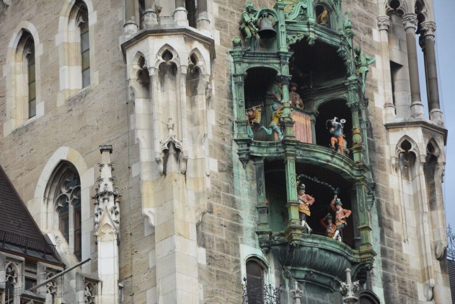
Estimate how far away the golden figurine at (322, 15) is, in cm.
3628.1
